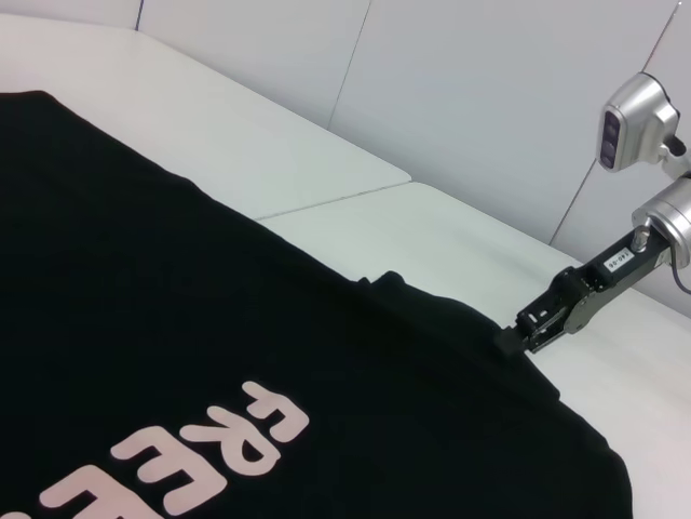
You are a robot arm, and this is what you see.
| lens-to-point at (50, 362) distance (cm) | 34.7 |
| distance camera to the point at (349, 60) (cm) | 92.1 |
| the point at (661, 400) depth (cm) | 55.8 |
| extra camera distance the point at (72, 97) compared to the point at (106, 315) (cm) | 30.2 |
